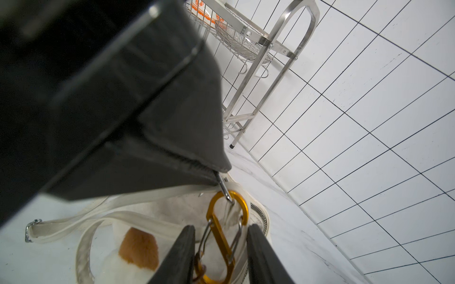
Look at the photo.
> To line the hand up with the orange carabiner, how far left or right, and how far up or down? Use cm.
Left 0.4 cm, up 1.2 cm
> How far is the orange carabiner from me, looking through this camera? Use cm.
8.5 cm
